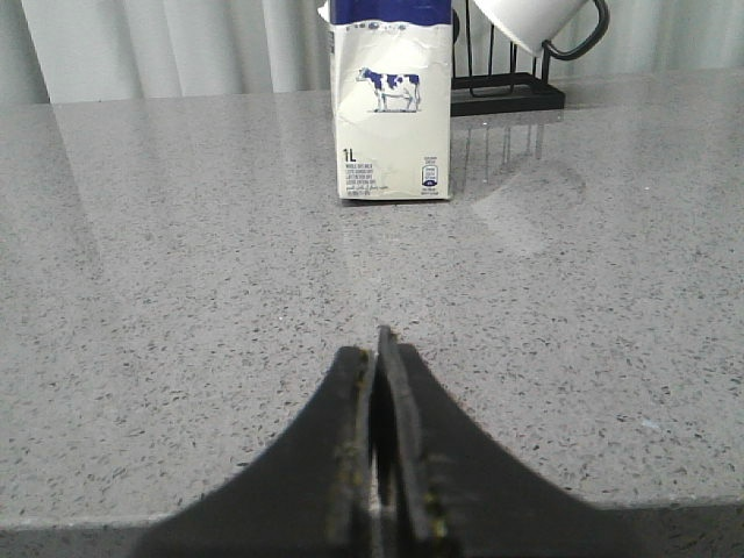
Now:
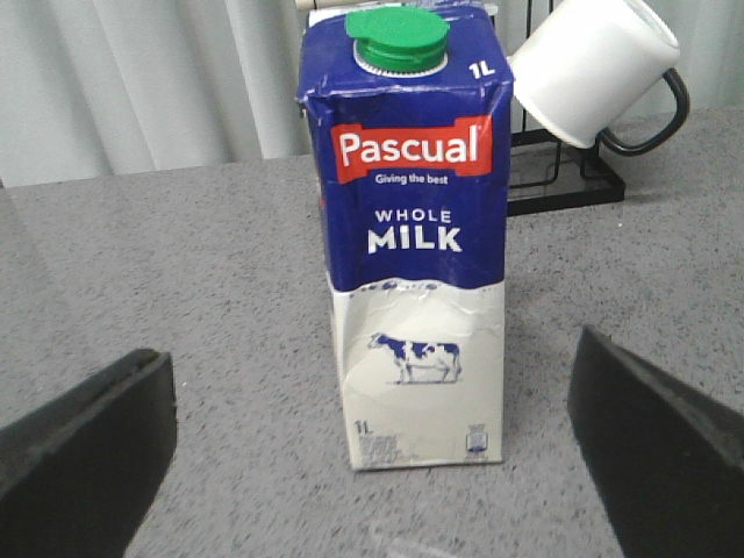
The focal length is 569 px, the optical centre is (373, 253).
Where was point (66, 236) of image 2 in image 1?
[108, 124]
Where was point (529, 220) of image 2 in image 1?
[488, 116]
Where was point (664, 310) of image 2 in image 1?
[581, 148]
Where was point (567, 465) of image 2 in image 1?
[495, 202]
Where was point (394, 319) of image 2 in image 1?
[375, 55]
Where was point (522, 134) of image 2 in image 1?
[488, 76]
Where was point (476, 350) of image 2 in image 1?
[430, 82]
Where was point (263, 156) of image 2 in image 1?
[274, 90]
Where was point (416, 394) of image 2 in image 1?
[388, 122]
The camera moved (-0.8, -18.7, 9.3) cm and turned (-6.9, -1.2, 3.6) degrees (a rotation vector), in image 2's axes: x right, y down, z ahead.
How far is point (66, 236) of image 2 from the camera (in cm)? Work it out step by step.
In image 1: (108, 124)
Lens distortion: small
Without the rotation = (108, 124) rotated by (6.9, 1.2, -3.6) degrees = (104, 69)
Parallax in y = 69 - 236 = -167 px
Pixels from centre = 69 - 253 = -184 px
Depth = (focal length · move down - pixels from centre · move ahead) / parallax = (569 · (-18.7) - (-184) · 9.3) / (-167) = (-10640.3 - (-1711.2)) / (-167) = -8929.1 / (-167) = 53.5 cm
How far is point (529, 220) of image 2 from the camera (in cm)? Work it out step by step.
In image 1: (488, 116)
Lens distortion: small
Without the rotation = (488, 116) rotated by (6.9, 1.2, -3.6) degrees = (494, 32)
Parallax in y = 32 - 220 = -188 px
Pixels from centre = 32 - 253 = -221 px
Depth = (focal length · move down - pixels from centre · move ahead) / parallax = (569 · (-18.7) - (-221) · 9.3) / (-188) = (-10640.3 - (-2055.3)) / (-188) = -8585 / (-188) = 45.7 cm
